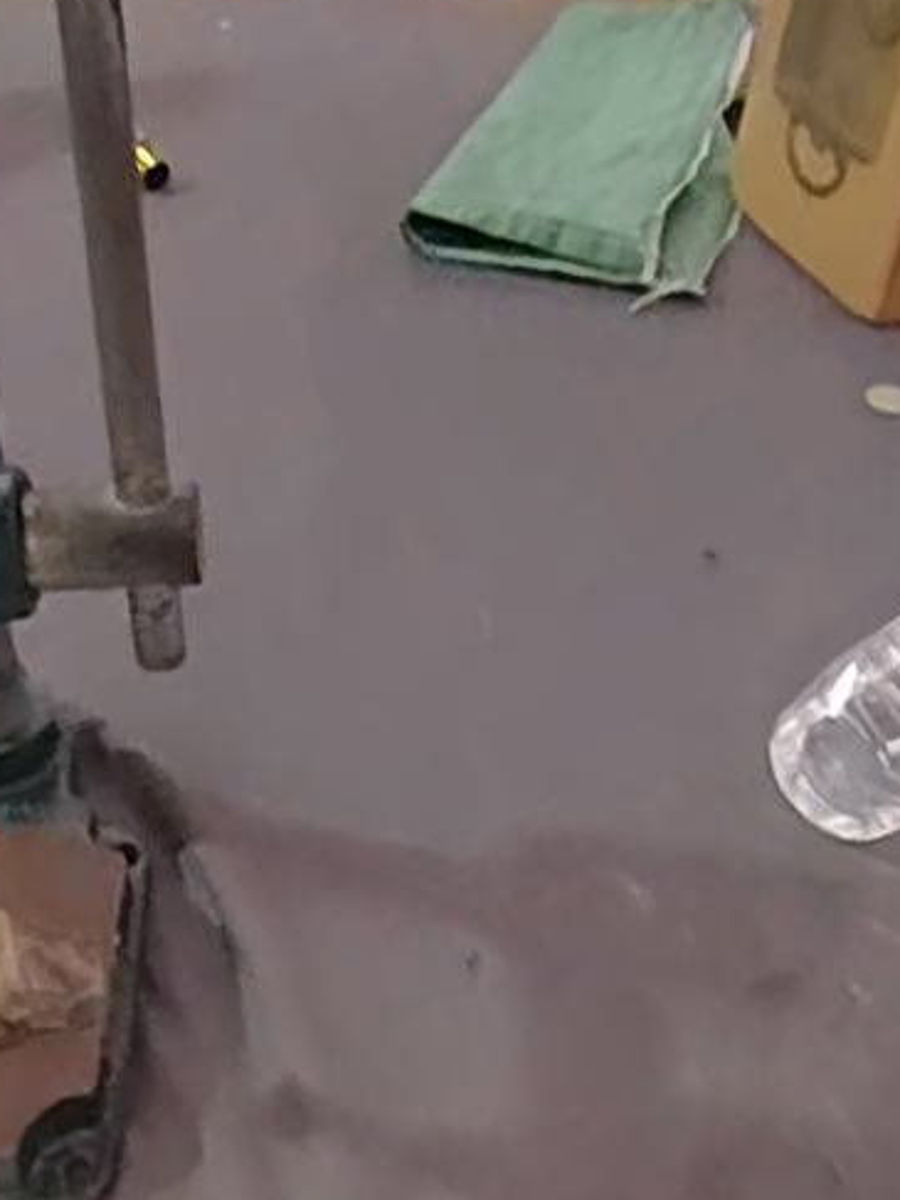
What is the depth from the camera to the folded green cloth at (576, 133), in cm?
93.7
